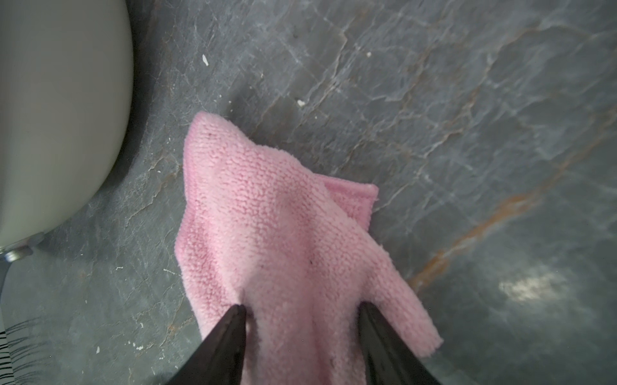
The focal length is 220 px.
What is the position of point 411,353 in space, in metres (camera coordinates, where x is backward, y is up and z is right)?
(-0.066, -0.046, 0.033)

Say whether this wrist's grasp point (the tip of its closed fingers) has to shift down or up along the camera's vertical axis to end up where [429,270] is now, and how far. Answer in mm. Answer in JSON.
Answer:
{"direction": "up", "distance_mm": 20}

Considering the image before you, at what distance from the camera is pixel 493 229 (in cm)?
8.0

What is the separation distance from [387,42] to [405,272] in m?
0.09

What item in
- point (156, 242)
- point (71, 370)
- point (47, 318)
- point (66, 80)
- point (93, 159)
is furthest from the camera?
point (47, 318)

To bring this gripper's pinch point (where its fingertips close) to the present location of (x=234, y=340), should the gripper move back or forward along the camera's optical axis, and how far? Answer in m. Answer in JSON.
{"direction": "back", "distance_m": 0.017}

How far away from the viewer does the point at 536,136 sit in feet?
0.24

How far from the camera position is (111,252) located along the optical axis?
0.22 metres

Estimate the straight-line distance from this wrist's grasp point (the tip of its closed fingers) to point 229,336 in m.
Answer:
0.03

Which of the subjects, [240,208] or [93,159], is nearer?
[240,208]

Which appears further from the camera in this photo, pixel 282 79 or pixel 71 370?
pixel 71 370

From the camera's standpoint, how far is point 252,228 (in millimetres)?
95

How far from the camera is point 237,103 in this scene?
135 millimetres

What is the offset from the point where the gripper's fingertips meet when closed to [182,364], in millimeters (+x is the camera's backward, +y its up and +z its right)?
(-79, -80, -98)

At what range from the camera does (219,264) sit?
0.11 m

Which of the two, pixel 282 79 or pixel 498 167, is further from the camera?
pixel 282 79

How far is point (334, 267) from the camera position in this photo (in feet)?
0.31

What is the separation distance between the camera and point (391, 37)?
0.09 meters

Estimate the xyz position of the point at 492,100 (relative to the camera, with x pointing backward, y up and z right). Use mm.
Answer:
(-78, 31, 69)

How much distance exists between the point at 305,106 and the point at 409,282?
9.3 centimetres

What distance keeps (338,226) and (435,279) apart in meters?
0.04

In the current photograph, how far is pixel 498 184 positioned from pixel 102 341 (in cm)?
37.6

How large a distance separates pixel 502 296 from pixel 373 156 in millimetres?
69

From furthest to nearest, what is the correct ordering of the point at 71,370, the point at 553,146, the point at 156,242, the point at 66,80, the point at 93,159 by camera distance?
the point at 71,370 > the point at 156,242 > the point at 93,159 > the point at 66,80 > the point at 553,146

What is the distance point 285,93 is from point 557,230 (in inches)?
4.83

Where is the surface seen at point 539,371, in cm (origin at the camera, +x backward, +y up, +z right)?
(-7.6, -5.9, 8.3)

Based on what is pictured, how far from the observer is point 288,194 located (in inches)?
3.88
